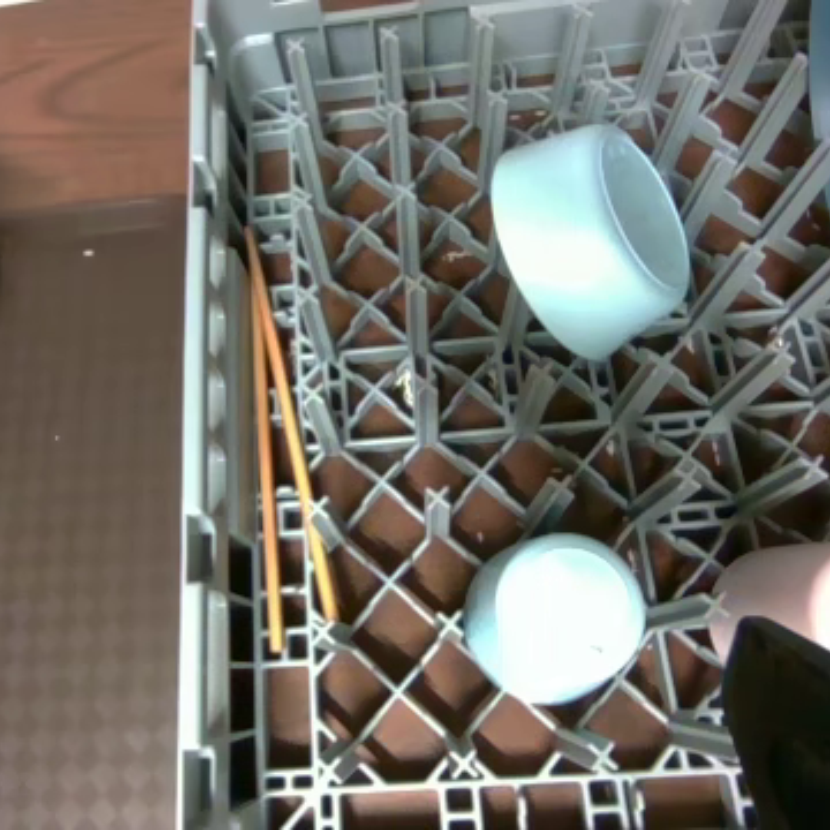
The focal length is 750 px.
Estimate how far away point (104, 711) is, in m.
0.396
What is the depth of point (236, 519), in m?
0.376
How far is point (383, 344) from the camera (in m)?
0.440
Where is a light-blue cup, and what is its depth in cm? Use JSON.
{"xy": [589, 227], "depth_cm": 33.3}
